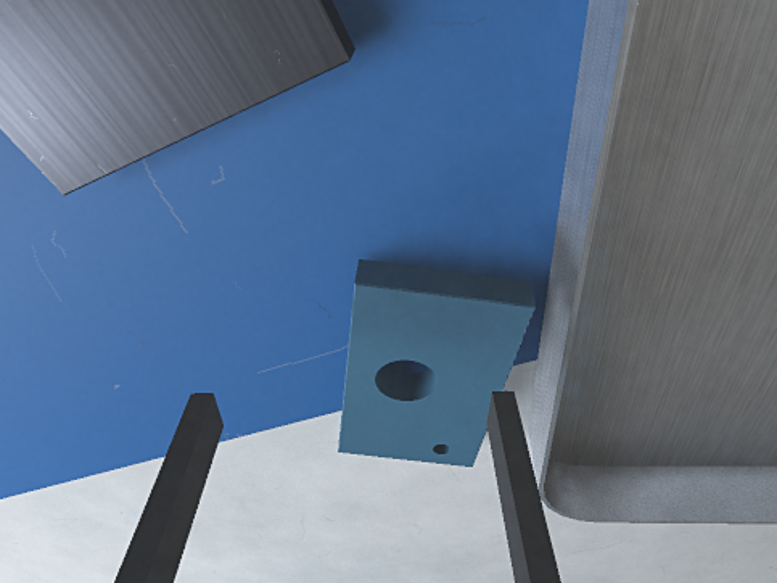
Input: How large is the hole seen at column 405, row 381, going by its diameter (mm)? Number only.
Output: 21
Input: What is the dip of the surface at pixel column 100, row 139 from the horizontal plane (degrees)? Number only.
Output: 0
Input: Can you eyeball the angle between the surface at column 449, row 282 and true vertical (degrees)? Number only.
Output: 0
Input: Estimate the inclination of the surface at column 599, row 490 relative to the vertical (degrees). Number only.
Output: 0
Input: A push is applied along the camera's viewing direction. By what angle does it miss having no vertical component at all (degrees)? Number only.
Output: 50
